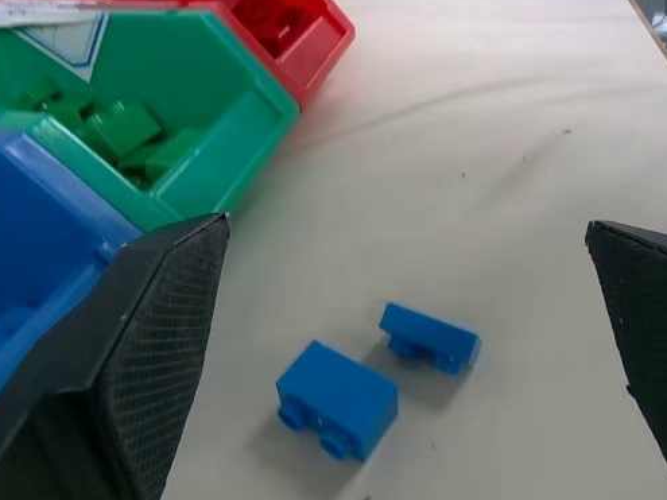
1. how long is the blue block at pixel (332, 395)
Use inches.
1.3 inches
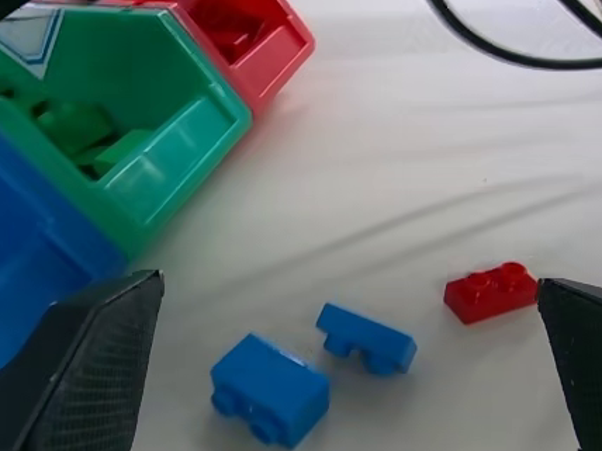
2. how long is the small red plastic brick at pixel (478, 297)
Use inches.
1.3 inches
